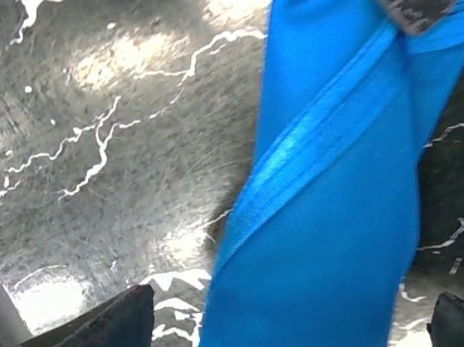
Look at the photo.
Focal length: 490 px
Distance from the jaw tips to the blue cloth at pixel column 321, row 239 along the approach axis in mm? Approximately 6 millimeters.
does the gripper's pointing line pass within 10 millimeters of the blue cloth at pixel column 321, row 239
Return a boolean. False
